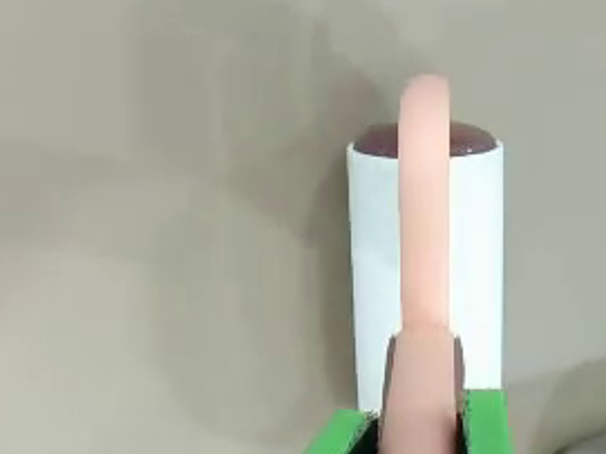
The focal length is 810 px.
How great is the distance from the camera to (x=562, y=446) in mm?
332

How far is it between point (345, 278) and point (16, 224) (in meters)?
0.105

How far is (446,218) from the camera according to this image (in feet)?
0.603

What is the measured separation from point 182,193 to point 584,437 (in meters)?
0.219

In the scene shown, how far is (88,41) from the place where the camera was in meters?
0.205

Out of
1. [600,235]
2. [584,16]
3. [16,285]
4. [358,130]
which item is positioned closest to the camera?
[16,285]

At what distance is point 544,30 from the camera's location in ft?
0.905

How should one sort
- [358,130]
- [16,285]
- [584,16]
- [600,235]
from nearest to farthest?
[16,285] < [358,130] < [584,16] < [600,235]

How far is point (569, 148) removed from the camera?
294mm

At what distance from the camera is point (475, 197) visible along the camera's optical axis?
20.9 cm

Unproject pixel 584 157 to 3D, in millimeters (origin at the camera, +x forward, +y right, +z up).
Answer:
(298, 108, 27)

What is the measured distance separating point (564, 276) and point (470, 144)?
114 millimetres

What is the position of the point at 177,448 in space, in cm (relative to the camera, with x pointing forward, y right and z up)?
(24.3, -4.0, -6.8)

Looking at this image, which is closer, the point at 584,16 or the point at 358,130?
the point at 358,130

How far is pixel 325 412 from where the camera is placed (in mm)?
267

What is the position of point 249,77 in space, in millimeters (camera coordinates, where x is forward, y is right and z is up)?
(228, -16, 42)

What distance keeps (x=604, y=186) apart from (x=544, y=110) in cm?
4.8

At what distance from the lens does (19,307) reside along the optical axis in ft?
0.694

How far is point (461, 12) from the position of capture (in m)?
0.257

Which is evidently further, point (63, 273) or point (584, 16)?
point (584, 16)

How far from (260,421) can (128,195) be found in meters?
0.086

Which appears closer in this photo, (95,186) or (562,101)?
(95,186)

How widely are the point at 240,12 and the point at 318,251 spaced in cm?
7.7
